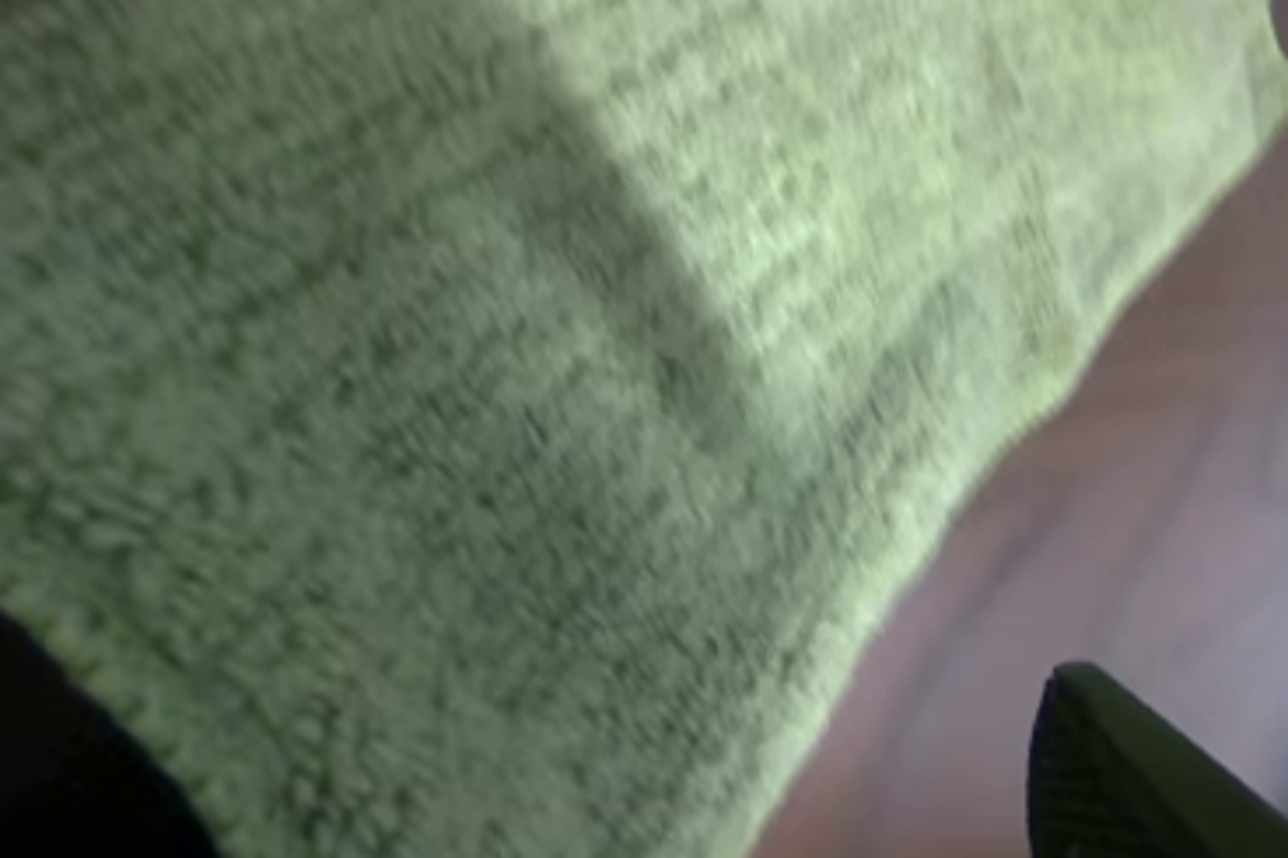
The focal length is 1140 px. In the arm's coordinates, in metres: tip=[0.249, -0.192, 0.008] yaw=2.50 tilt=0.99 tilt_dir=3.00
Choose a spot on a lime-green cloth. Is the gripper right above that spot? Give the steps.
Lime-green cloth: at (418, 145)
Where the gripper would land: (528, 663)
Gap right in the picture ~ -0.013 m
Gap up in the picture ~ 0.048 m
Picture right, in the arm's axes = (cos(yaw), sin(yaw)) = (cos(2.50), sin(2.50)) = (-0.801, 0.598)
Picture up, in the arm's axes = (-sin(yaw), cos(yaw)) = (-0.598, -0.801)
Move = gap right * picture right + gap up * picture up = -0.013 * (-0.801, 0.598) + 0.048 * (-0.598, -0.801) = (-0.018, -0.046) m
Goal = tip + move = (0.249, -0.192) + (-0.018, -0.046) = (0.231, -0.238) m
Length of the move = sqrt((-0.018)**2 + (-0.046)**2) = 0.049 m
Lined up (within 0.02 m)? 0.049 >= 0.02, so no
